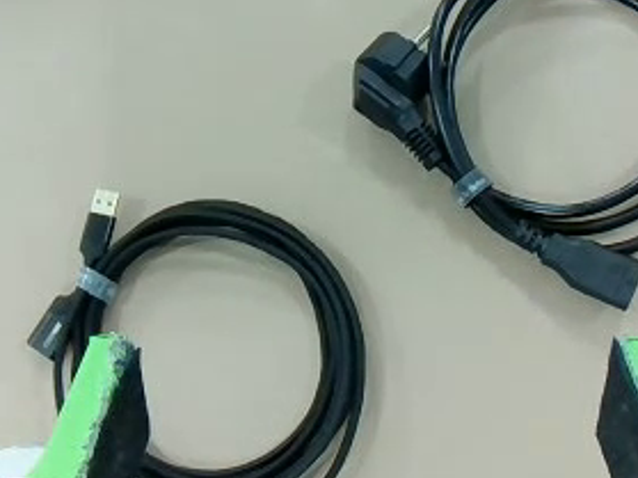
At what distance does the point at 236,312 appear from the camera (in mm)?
401

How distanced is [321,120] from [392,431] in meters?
0.158

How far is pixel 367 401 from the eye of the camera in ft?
1.240

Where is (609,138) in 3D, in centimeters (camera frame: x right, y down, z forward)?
(14.2, -4.7, 38.5)

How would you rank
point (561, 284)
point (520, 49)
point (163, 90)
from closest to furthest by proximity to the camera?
point (561, 284) < point (520, 49) < point (163, 90)

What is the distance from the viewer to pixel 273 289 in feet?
1.313

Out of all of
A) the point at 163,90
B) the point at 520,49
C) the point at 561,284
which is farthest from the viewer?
the point at 163,90

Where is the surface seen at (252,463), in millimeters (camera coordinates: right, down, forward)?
(-31, 105, 376)

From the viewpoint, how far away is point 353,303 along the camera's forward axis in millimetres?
391

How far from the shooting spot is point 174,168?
0.426 metres

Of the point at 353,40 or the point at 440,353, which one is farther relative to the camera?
the point at 353,40

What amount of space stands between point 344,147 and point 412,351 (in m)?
0.107

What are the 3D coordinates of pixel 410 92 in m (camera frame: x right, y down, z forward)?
(0.043, -0.068, 0.380)

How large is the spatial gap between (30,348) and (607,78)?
12.90 inches

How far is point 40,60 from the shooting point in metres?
0.460

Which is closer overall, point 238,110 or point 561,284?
point 561,284

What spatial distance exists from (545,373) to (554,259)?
0.053 meters

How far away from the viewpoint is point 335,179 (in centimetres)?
40.7

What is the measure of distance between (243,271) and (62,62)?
16.9 cm

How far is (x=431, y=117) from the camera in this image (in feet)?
1.268

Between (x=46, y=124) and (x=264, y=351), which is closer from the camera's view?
(x=264, y=351)

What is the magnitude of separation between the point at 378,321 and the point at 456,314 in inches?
1.43

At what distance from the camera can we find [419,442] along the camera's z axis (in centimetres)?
37.0
